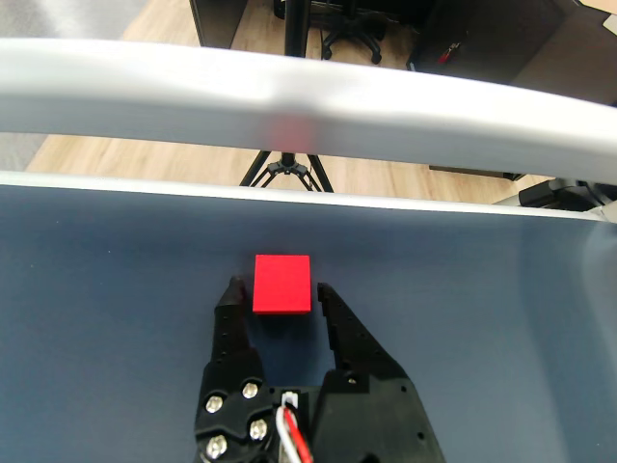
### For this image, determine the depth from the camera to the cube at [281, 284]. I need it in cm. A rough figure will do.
~13cm

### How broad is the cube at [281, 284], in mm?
~32mm

